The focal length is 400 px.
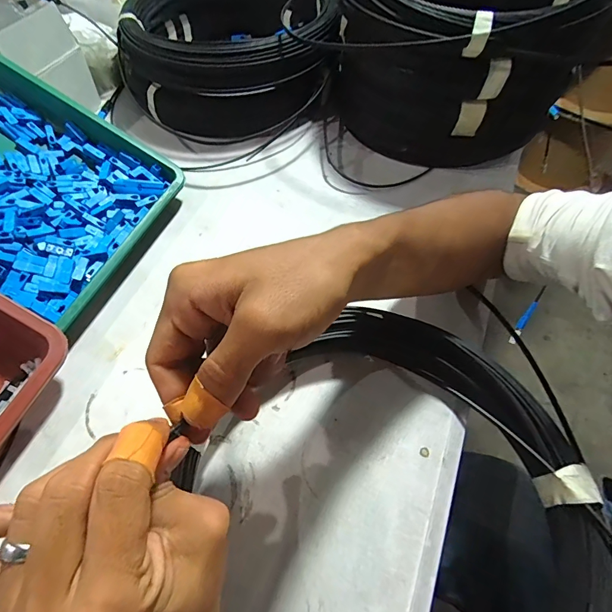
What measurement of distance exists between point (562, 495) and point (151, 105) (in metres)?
0.581

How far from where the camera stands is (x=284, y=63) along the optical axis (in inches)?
17.96

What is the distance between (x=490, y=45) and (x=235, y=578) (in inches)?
18.67

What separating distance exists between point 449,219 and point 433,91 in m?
0.217

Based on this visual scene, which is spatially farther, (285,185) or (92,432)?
(285,185)

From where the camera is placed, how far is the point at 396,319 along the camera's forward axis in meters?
0.333

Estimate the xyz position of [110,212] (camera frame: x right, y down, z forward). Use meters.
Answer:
(-0.205, -0.098, 0.395)

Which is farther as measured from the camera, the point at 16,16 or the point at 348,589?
the point at 16,16

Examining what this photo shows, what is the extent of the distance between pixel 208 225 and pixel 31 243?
175 mm

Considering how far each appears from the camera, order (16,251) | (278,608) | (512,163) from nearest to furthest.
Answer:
(278,608) < (16,251) < (512,163)

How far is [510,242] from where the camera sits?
32.1cm

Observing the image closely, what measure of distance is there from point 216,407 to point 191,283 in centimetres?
5.9

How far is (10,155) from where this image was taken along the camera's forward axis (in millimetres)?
387

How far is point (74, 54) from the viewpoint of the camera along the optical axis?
0.479 meters

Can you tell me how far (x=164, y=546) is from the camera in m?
0.156

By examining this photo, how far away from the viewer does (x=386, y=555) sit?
27.4 cm

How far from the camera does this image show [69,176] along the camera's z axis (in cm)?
40.5

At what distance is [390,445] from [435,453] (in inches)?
1.28

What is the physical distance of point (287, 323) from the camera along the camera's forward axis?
0.169 meters

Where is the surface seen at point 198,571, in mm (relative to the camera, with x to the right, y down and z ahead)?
(-43, 105, 156)

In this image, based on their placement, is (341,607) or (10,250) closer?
(341,607)

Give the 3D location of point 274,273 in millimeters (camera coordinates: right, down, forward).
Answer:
(-15, -15, 180)

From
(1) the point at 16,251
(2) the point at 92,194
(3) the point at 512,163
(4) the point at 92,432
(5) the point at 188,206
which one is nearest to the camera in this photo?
(4) the point at 92,432
